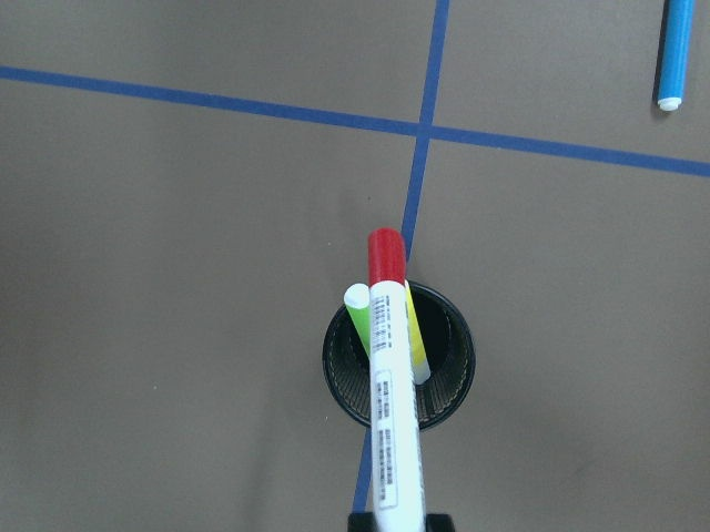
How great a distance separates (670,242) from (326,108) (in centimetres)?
27.7

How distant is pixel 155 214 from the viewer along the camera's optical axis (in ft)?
1.366

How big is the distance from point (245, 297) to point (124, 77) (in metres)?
0.206

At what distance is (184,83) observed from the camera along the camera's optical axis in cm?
41.2

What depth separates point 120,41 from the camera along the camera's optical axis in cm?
41.7

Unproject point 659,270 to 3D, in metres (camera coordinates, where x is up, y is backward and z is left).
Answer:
(-0.005, -0.378, -0.225)

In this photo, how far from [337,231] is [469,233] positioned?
102 mm

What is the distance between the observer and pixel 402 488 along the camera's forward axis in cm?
14.7

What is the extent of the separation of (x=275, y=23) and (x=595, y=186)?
276 mm

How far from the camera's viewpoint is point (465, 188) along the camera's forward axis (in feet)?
1.283

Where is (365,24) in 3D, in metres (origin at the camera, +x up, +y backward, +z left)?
(0.185, -0.396, -0.008)

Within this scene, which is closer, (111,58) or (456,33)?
(456,33)

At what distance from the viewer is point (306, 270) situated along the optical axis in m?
0.405

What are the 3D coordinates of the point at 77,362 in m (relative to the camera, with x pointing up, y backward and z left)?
(-0.082, -0.426, 0.232)

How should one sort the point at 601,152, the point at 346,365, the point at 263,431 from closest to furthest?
the point at 346,365, the point at 601,152, the point at 263,431

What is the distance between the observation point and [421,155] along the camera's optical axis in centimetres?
39.4

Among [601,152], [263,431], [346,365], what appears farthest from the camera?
[263,431]

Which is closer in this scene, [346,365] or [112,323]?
[346,365]

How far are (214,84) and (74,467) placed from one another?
33.7 cm

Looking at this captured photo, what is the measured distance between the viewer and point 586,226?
383 mm

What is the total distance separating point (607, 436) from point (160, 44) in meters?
0.464

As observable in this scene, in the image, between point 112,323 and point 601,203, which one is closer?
point 601,203

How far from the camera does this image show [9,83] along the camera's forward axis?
42.7cm
